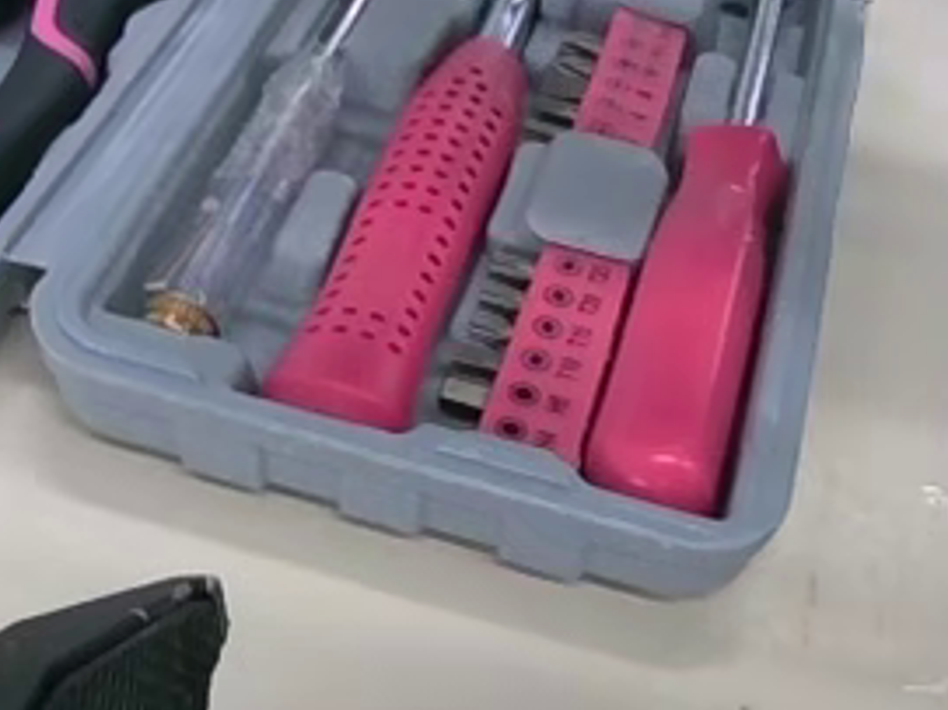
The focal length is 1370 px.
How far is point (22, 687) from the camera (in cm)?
7.3
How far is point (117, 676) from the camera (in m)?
0.081
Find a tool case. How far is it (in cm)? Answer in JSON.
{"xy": [512, 505], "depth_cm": 20.1}
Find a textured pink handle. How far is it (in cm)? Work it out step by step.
Position in the image: (411, 246)
Endpoints: (358, 207), (471, 264)
Size in pixels = √((471 - 358)² + (264 - 207)²) = 127 px
True size ≈ 2.2 cm
Distance from the camera = focal length × true size / size in pixels = 1370 × 2.2 / 127 = 23.7 cm
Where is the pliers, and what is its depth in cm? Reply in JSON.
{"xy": [19, 120], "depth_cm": 23.2}
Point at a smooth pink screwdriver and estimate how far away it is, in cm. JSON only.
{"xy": [690, 309], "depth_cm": 23.1}
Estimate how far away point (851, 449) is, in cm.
24.8
